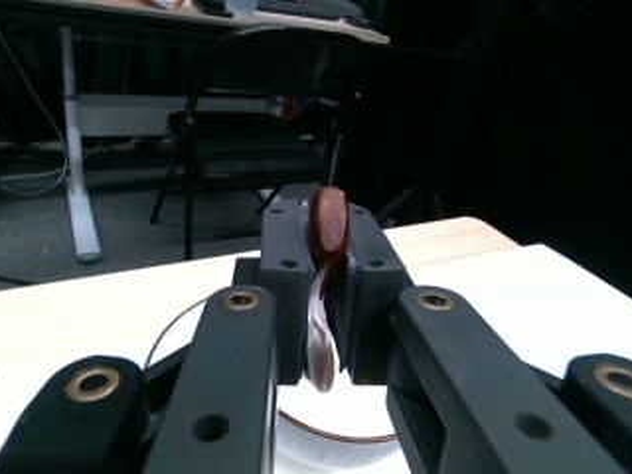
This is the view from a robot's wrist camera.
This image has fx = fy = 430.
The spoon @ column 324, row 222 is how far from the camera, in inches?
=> 3.8 in, roughly.
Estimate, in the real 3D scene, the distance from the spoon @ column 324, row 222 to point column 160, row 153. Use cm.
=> approx 205.0 cm
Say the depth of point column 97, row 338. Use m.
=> 0.308 m or so.
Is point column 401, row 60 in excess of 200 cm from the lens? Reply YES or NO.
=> NO
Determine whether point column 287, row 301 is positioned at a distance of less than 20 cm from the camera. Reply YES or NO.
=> YES
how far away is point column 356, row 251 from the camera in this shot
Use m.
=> Close to 0.091 m.
